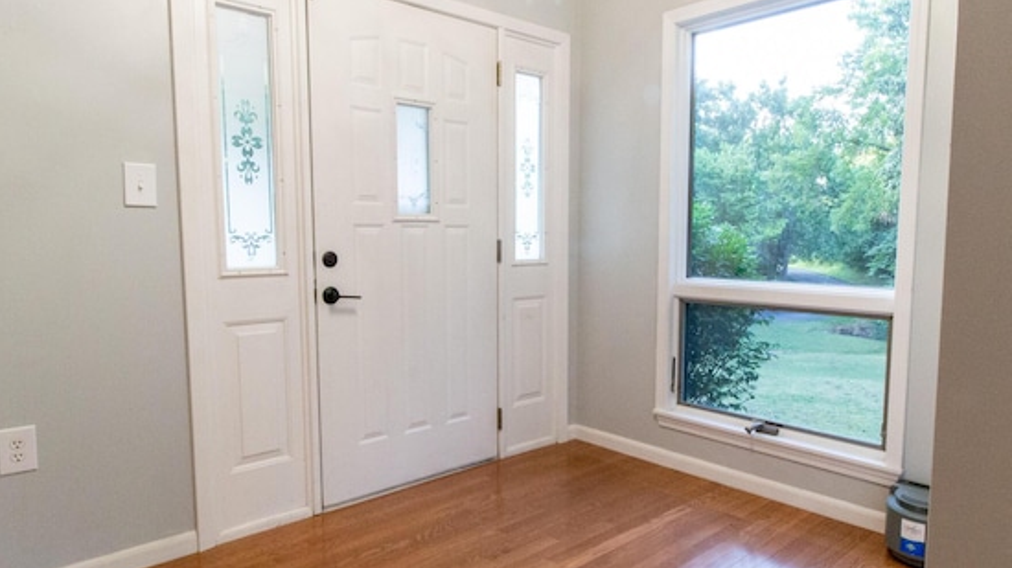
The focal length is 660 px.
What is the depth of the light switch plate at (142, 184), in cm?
217.4
